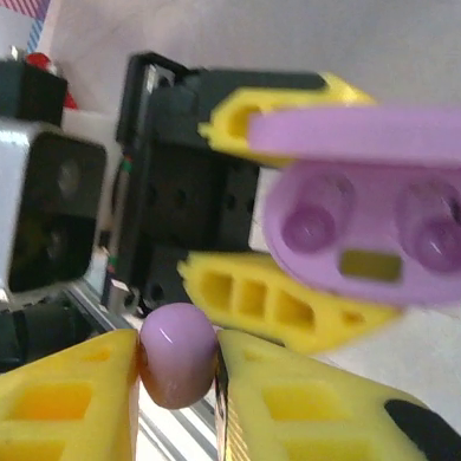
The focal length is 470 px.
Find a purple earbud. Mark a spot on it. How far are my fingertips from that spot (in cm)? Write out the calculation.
Where the fingertips would meet: at (178, 354), depth ~ 9.3 cm
Purple earbud: at (177, 349), depth ~ 8.2 cm
Forward = object depth - fingertip depth = 8.2 - 9.3 = -1.1 cm
Right of the fingertips ~ 0.0 cm
Down from the fingertips ~ -0.5 cm
Distance = sqrt(forward**2 + right**2 + down**2) = sqrt((-1.1)**2 + 0.0**2 + (-0.5)**2) = 1.2 cm
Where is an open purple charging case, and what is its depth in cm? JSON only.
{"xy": [383, 219], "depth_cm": 11.9}
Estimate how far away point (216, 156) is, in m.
0.180
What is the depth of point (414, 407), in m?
0.062
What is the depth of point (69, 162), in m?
0.119
